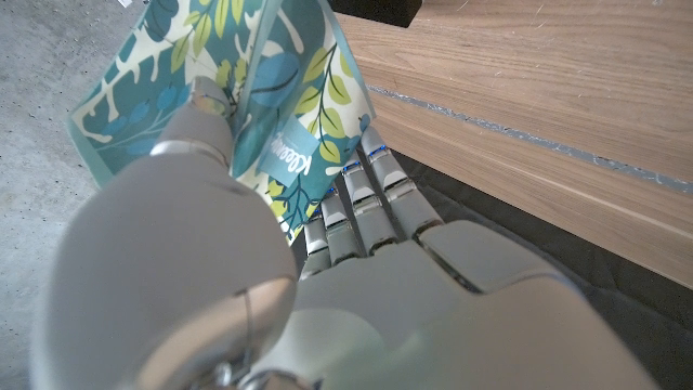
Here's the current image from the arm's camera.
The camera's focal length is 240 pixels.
Less than 900 mm from the camera: is that where the spot at pixel (391, 144) is?
yes
Less than 270 mm from the camera: is that where the spot at pixel (443, 121) is?
no
Less than 900 mm from the camera: is that where the spot at pixel (427, 170) is?
yes
